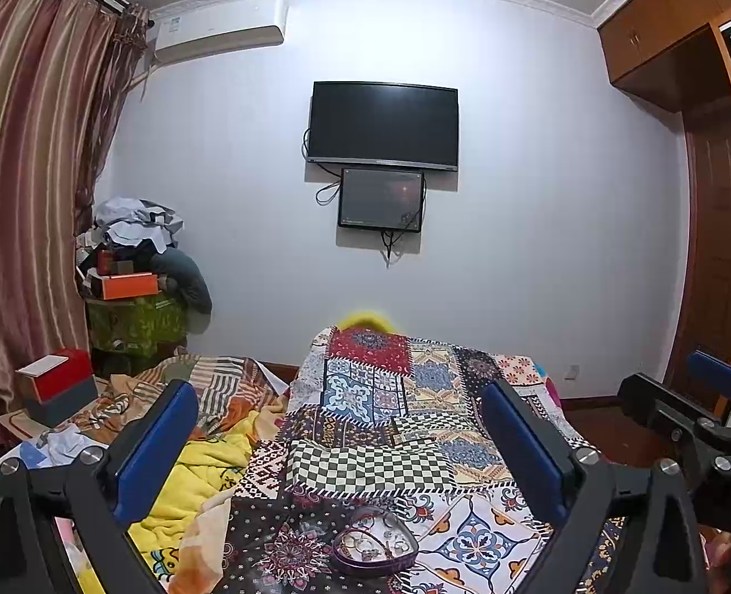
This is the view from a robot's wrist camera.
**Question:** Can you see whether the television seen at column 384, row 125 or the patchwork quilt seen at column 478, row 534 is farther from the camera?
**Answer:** The television.

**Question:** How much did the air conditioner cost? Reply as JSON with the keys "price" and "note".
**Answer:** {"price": null, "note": "The photo can't show what the air conditioner cost."}

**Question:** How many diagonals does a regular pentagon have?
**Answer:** A regular pentagon has five diagonals.

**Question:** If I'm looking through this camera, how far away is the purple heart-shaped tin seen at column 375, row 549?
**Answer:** 0.32 meters.

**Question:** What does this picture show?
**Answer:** It shows a room with a patterned patchwork cover spread out in front, piled fabrics and a striped curtain on the left, and dark screens on a pale wall, with black and blue gripper parts at the edges.

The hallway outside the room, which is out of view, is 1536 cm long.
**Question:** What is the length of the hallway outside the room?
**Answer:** 1536 cm

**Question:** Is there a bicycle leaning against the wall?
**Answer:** No, there is no bicycle in the photo.

